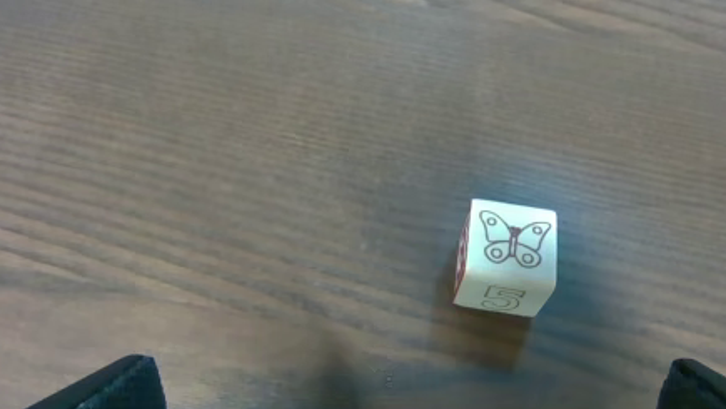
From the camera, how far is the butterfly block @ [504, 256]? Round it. Maybe 17 cm.
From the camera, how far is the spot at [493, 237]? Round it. Maybe 18 cm.
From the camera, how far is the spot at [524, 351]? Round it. Maybe 19 cm.
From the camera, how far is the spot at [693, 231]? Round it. Maybe 21 cm.
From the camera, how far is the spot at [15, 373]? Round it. Maybe 19 cm.
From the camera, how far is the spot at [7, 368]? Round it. Maybe 19 cm.
